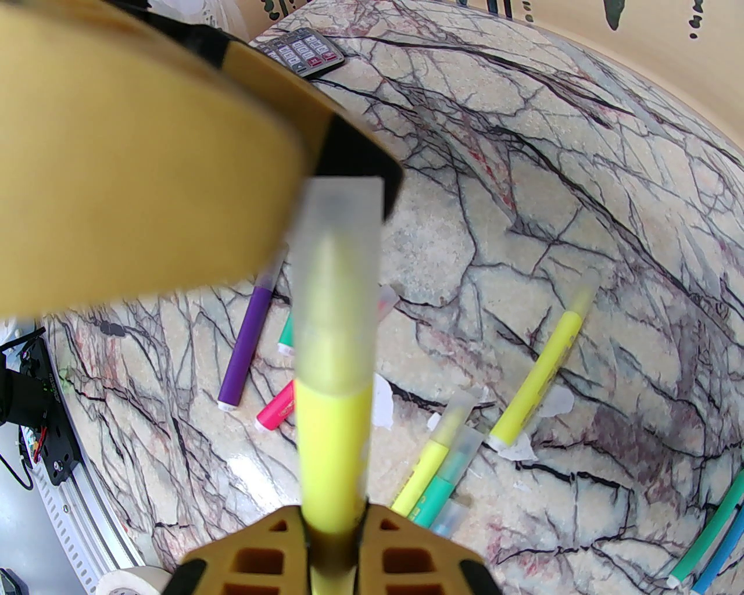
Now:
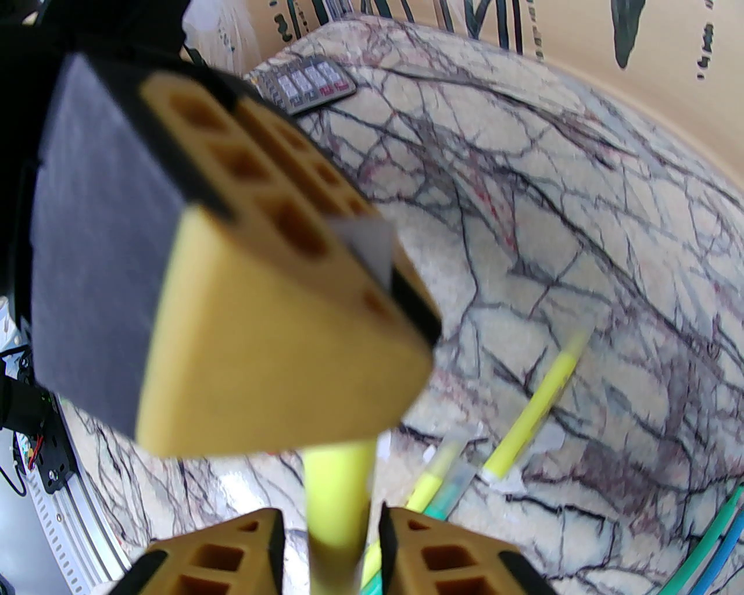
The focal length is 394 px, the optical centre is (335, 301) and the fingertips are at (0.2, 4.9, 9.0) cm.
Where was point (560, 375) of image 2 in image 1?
[566, 336]
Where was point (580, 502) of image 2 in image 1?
[593, 469]
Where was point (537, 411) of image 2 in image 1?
[544, 374]
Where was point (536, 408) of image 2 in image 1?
[543, 371]
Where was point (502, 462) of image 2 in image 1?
[509, 428]
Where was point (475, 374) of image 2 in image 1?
[478, 336]
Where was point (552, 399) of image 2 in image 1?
[559, 361]
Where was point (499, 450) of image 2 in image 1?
[506, 415]
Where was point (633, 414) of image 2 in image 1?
[644, 375]
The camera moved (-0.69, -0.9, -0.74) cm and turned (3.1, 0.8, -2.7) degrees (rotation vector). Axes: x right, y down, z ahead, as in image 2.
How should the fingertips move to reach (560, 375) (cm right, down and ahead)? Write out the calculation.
Match in image 1: (566, 336)
Lens distortion: small
Corrected for the turn = (566, 336) rotated by (-3.1, -0.8, 2.7) degrees = (558, 368)
Shift in y = 368 − 375 = -7 px, too small to triangulate
Depth ≈ 21.7 cm
Right of the camera ≈ 14.6 cm
Down from the camera ≈ 4.8 cm
From the fingertips = (right, down, depth) − fingertips = (14.6, 4.8, 21.7) − (0.2, 4.9, 9.0) = (14.4, -0.1, 12.7) cm
Would closing now pinch that exact spot? no
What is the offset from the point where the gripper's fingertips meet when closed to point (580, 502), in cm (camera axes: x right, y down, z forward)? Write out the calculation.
Match in image 1: (593, 469)
Lens distortion: small
Corrected for the turn = (593, 469) rotated by (-3.1, -0.8, 2.7) degrees = (583, 505)
Shift in x = 583 − 580 = 3 px, too small to triangulate
Depth ≈ 18.7 cm
Right of the camera ≈ 16.0 cm
Down from the camera ≈ 13.1 cm
From the fingertips = (right, down, depth) − fingertips = (16.0, 13.1, 18.7) − (0.2, 4.9, 9.0) = (15.8, 8.2, 9.7) cm
Would closing now pinch that exact spot? no
